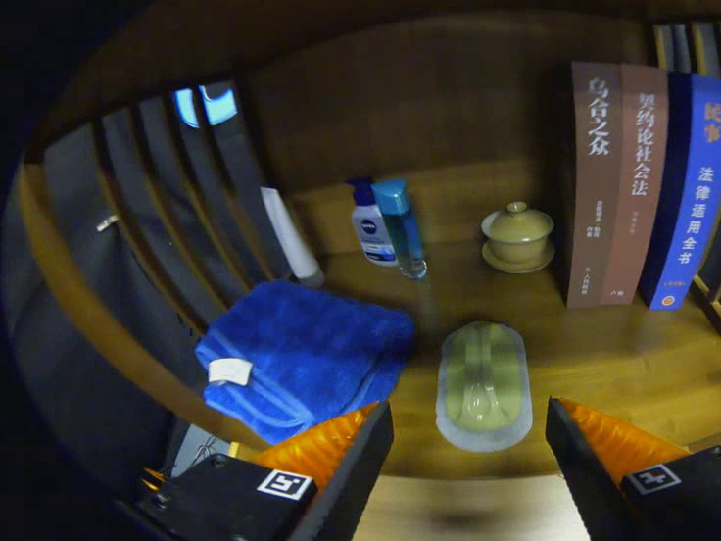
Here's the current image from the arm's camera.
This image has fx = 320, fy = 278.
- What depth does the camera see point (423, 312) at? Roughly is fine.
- About 13 inches
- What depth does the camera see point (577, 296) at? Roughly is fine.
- About 10 inches
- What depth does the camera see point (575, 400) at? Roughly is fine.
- About 8 inches
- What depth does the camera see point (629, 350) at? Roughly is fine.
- About 8 inches
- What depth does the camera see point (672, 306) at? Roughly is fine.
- About 8 inches
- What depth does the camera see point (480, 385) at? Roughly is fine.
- About 7 inches
